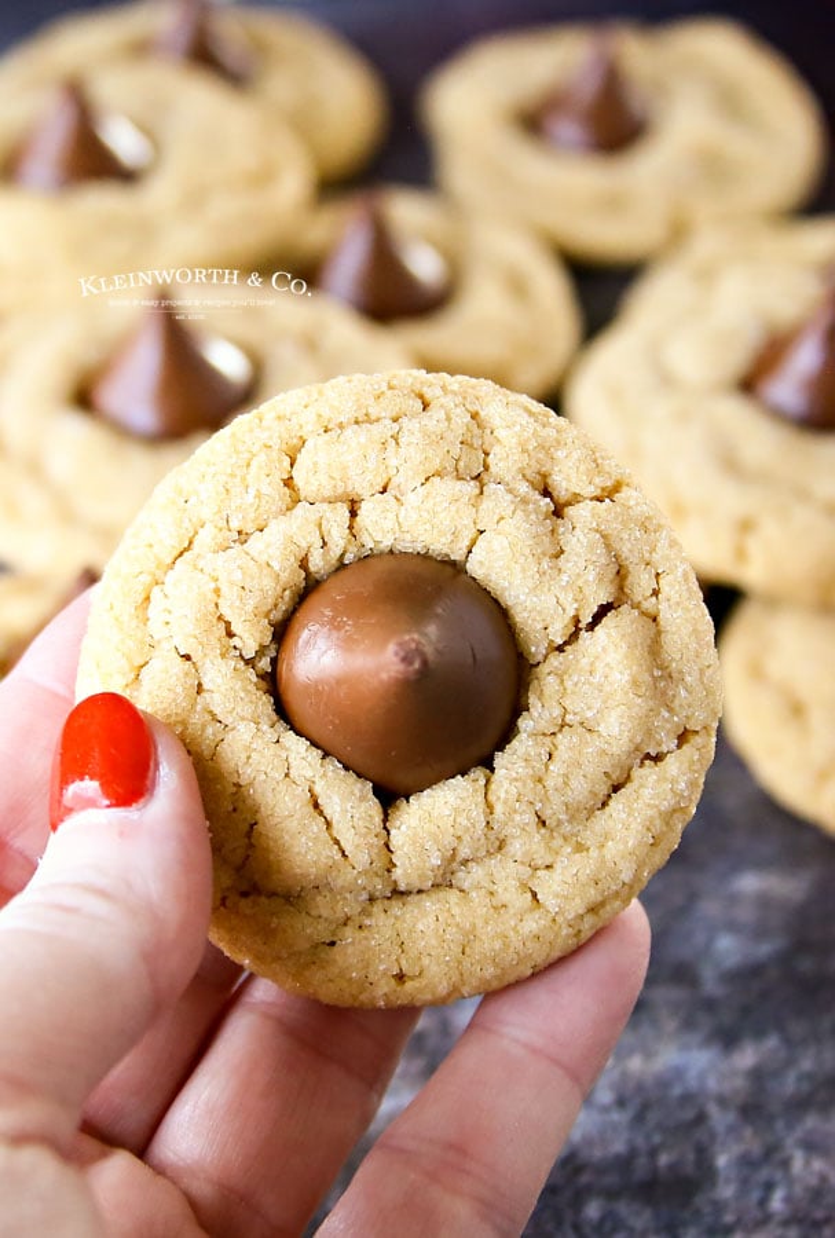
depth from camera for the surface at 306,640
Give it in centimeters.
16.9 cm.
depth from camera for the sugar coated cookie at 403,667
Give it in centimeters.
16.2 cm.
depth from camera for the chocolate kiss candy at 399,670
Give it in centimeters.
16.2 cm.
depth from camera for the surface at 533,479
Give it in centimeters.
17.6 cm.
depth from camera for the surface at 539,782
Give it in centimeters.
17.3 cm.
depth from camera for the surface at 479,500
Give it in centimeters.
17.5 cm.
